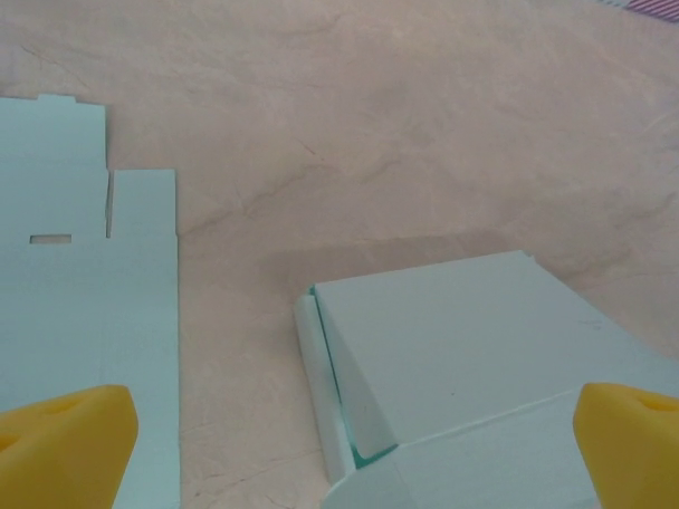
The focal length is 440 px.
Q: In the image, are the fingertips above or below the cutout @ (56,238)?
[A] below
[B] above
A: A
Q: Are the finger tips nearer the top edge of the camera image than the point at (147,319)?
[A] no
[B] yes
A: A
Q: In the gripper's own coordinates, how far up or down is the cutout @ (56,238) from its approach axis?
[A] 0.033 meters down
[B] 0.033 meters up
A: A
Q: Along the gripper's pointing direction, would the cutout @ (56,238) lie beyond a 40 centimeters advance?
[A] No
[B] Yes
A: A
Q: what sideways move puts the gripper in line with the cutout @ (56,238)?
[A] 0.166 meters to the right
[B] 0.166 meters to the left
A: B
